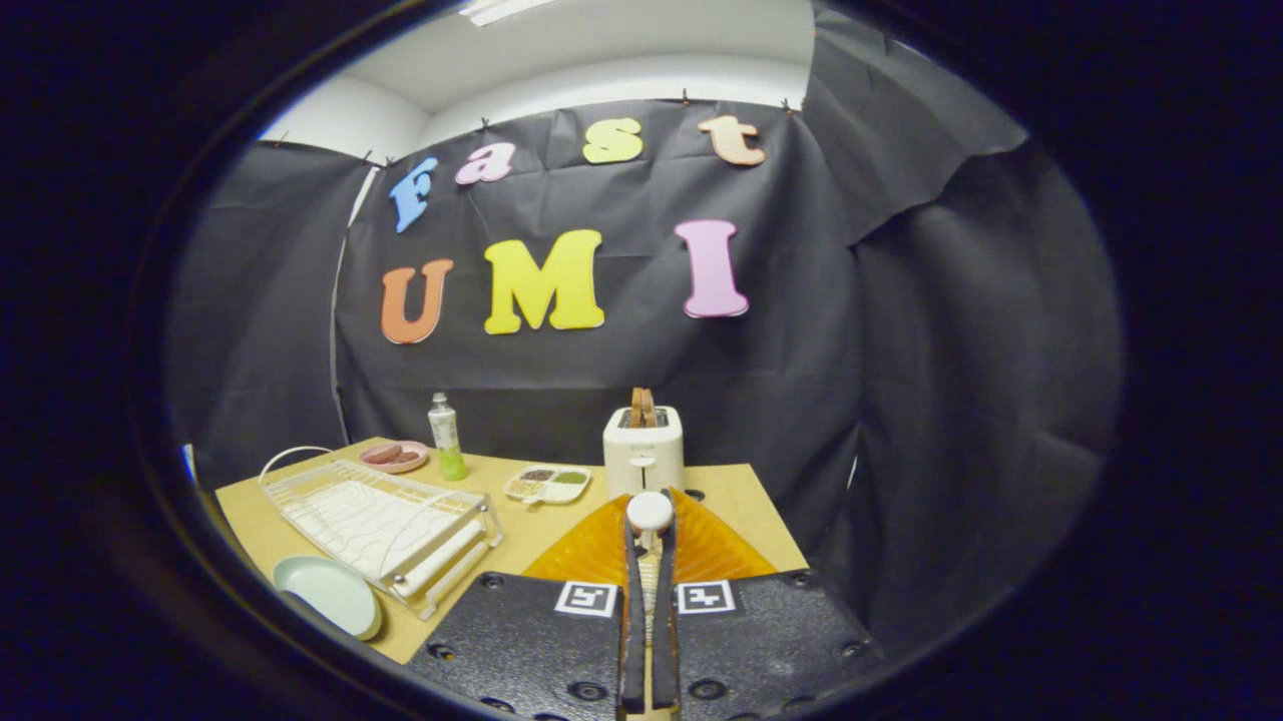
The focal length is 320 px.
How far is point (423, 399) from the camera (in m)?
0.806
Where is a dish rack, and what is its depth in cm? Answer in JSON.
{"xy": [407, 512], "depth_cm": 37.1}
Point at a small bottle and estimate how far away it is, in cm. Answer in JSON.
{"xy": [443, 414], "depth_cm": 56.9}
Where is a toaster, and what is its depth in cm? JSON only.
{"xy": [638, 449], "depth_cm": 44.8}
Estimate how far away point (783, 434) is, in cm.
76.5
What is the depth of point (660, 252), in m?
0.779
